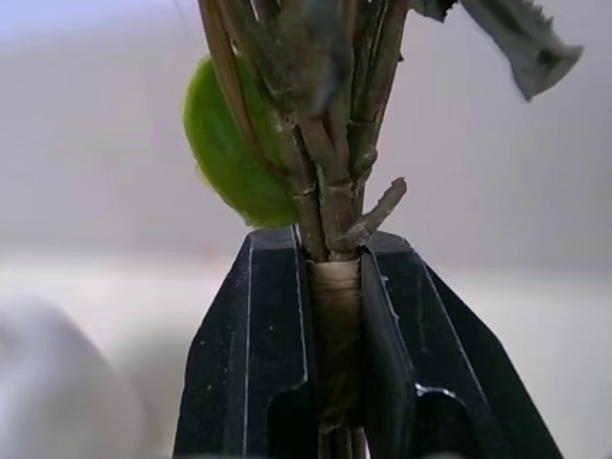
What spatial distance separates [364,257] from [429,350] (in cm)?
2.0

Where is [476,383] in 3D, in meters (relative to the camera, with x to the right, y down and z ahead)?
(0.019, 0.017, 0.065)

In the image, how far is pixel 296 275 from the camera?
0.077 meters

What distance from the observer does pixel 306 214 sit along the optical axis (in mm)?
83

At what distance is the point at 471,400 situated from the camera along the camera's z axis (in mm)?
63

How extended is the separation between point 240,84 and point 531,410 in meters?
0.055

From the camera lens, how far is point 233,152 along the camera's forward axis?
0.085 m

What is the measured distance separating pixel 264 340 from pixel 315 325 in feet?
0.053

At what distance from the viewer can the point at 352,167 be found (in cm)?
8.1

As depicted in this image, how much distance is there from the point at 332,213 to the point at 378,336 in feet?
0.061

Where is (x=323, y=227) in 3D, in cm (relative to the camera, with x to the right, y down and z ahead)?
(0.3, 0.0, 8.4)

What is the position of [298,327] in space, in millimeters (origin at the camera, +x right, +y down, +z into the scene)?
(-1, 12, 68)

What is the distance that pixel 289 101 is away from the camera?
0.243ft

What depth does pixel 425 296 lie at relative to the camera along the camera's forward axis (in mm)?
75

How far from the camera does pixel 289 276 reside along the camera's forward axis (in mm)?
76

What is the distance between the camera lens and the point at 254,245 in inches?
3.30
